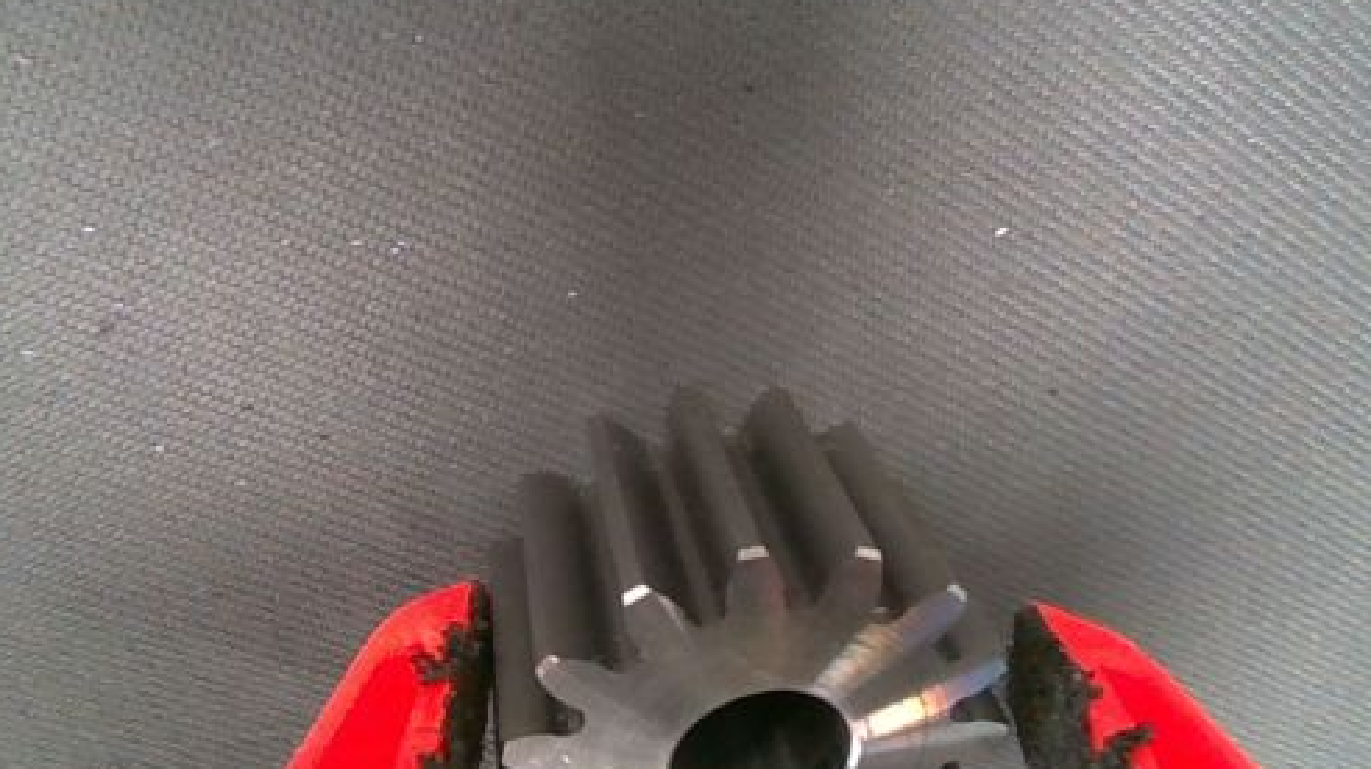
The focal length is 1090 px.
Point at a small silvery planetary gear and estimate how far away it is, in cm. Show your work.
Position in the image: (742, 667)
Endpoints: (497, 672), (996, 650)
Size in the image = √((996 − 497)² + (672 − 650)²) = 499 px
Real size ≈ 3.9 cm
Depth = focal length × real size / size in the image = 1090 × 3.9 / 499 = 8.5 cm
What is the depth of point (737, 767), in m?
0.09
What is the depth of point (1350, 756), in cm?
13.9
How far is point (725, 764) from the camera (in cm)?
8.7
